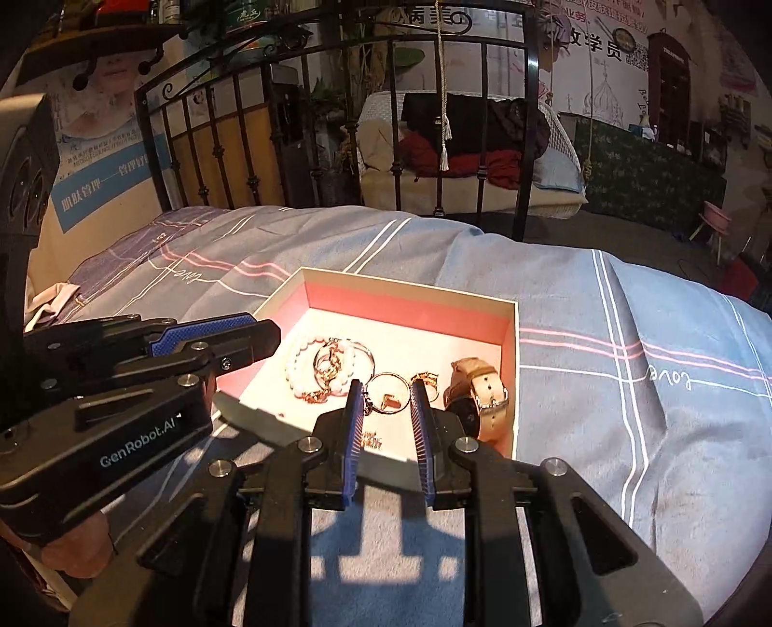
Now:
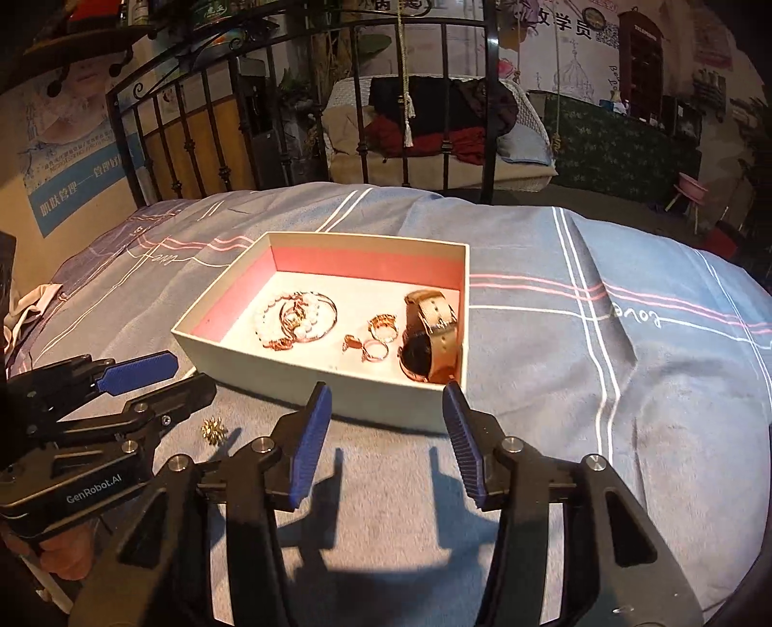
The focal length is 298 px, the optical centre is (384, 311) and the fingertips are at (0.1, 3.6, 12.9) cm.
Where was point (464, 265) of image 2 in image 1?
[513, 327]
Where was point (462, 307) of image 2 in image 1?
[510, 376]
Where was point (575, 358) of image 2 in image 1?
[610, 425]
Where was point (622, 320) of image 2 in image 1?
[656, 384]
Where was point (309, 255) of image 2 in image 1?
[345, 296]
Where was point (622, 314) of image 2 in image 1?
[656, 377]
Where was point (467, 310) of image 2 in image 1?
[517, 383]
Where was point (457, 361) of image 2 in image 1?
[504, 437]
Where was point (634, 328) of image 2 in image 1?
[667, 392]
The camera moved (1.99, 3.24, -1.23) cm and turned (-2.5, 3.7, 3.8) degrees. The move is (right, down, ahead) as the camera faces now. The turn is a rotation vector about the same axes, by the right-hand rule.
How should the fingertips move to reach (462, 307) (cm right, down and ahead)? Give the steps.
Match in image 1: (510, 376)
Lens distortion: too large to triangulate
Estimated depth ≈ 20.1 cm
Right of the camera = (x - centre x) · depth / focal length = (462 - 384) · 20.1 / 298 = 5.3 cm
Down from the camera = (y - centre y) · depth / focal length = (307 - 311) · 20.1 / 298 = -0.3 cm
Offset = (right, down, depth) - fingertips = (5.3, -0.3, 20.1) - (0.1, 3.6, 12.9) = (5.2, -3.9, 7.2) cm
Would the fingertips close on that exact spot? no
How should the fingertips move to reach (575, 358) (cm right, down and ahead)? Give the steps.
Match in image 1: (610, 425)
Lens distortion: too large to triangulate
Estimated depth ≈ 19.4 cm
Right of the camera ≈ 14.8 cm
Down from the camera ≈ 3.6 cm
Offset = (right, down, depth) - fingertips = (14.8, 3.6, 19.4) - (0.1, 3.6, 12.9) = (14.7, 0.0, 6.5) cm
Would the fingertips close on that exact spot? no
